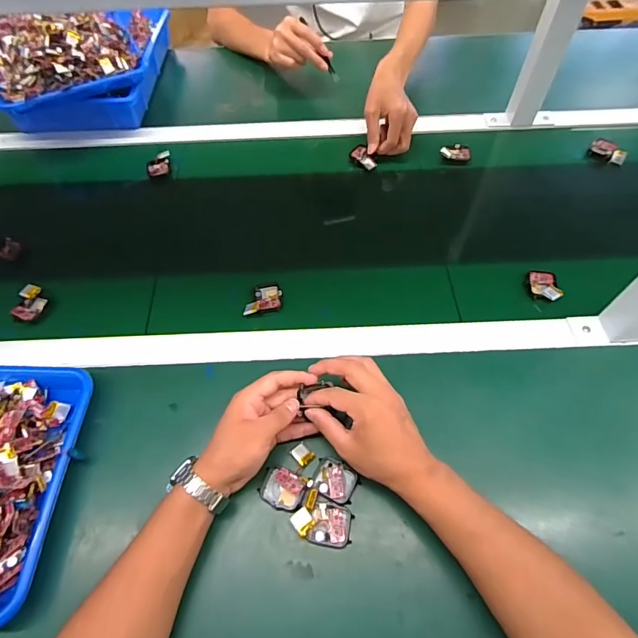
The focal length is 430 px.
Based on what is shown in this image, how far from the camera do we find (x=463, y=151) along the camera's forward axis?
0.71 metres

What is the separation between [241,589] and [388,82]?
0.71m

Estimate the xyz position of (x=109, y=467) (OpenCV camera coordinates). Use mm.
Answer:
(-237, 169, 481)

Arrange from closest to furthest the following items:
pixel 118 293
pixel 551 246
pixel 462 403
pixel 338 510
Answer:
pixel 338 510 < pixel 462 403 < pixel 118 293 < pixel 551 246

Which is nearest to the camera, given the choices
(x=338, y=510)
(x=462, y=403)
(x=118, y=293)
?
(x=338, y=510)

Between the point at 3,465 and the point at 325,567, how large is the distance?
334 millimetres

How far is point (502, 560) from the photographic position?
0.35 meters

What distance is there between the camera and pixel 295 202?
4.142 ft

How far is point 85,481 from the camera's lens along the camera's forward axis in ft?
1.51

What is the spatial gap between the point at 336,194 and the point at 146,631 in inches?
42.61

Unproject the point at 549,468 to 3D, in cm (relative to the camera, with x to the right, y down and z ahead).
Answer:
(24.4, 15.8, 44.9)

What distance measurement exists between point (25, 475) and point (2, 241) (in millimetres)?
366

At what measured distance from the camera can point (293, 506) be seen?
1.420 ft

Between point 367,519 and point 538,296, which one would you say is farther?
point 538,296

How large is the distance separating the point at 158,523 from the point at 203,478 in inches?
2.02

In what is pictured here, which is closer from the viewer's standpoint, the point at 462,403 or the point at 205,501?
the point at 205,501

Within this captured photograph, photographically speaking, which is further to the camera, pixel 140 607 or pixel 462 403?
pixel 462 403

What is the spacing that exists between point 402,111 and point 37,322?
60.6 cm

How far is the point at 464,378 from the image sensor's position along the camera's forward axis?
1.604ft

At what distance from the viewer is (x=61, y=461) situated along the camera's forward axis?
43.5 cm

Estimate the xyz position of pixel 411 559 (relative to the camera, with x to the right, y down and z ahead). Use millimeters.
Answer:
(89, 231, 409)

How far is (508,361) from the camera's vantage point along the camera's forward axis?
500 millimetres

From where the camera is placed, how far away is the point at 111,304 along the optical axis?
61.9 cm
